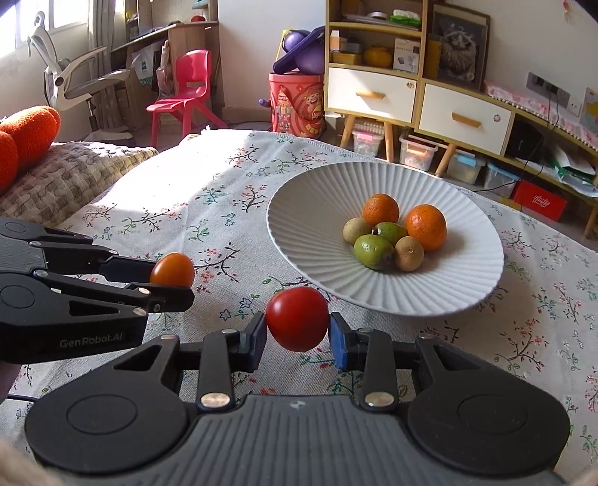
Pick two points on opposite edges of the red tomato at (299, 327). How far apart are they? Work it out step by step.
Actual size ≈ 3.3 cm
Endpoints: (294, 287), (302, 352)
Apparent size = sqrt((302 - 294)^2 + (352 - 287)^2) = 65 px
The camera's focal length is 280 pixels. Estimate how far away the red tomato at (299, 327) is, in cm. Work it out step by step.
Depth = focal length * actual size / apparent size = 280 * 3.3 / 65 = 14.2 cm
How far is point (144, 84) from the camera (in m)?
1.47
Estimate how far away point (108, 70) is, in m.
1.32
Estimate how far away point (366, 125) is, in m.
1.10
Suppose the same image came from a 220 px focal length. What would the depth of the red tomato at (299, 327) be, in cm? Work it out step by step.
Depth = focal length * actual size / apparent size = 220 * 3.3 / 65 = 11.2 cm
